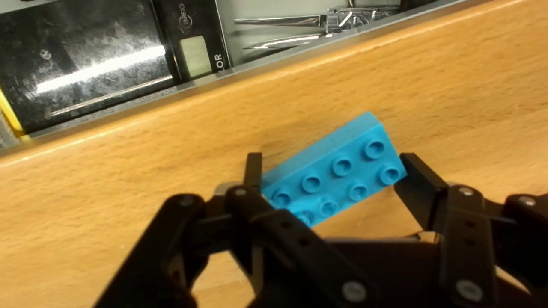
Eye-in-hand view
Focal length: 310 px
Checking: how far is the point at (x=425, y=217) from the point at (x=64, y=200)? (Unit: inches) 7.7 inches.
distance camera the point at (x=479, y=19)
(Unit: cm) 15.3 centimetres.
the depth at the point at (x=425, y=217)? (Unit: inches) 5.3 inches.
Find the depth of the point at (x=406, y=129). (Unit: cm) 17.4 centimetres.
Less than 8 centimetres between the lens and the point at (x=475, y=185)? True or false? False.
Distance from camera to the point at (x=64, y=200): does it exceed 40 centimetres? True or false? False.
